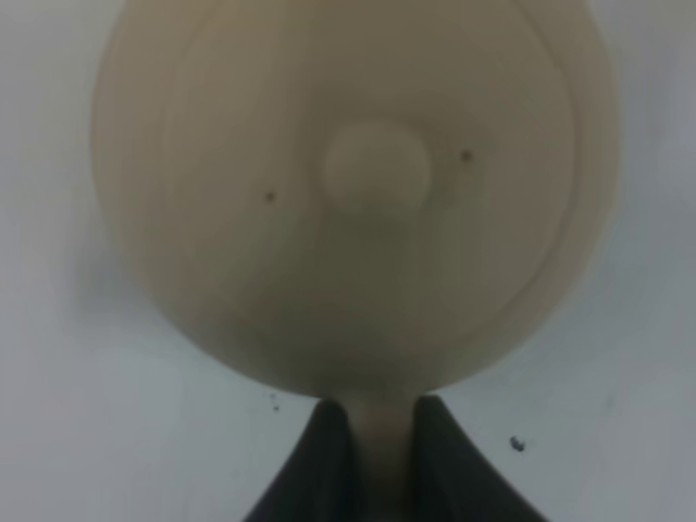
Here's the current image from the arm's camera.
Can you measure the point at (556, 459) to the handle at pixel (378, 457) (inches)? 3.3 inches
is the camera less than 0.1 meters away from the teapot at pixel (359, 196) no
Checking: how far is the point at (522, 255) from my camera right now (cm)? 15.4 centimeters
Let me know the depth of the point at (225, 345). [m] 0.155 meters
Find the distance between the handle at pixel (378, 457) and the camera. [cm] 10.7 centimeters
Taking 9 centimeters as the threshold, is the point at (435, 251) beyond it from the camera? yes
